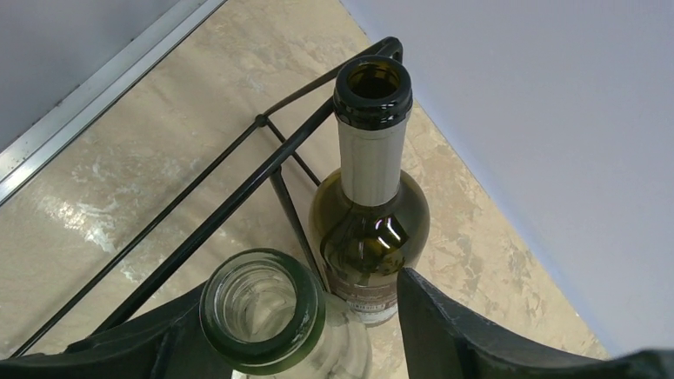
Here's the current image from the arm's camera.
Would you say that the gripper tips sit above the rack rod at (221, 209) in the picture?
no
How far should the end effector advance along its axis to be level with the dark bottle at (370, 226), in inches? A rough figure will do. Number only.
2
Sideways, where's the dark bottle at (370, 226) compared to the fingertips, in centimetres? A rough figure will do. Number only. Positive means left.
-2
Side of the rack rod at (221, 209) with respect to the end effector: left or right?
left
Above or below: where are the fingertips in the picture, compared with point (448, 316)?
above
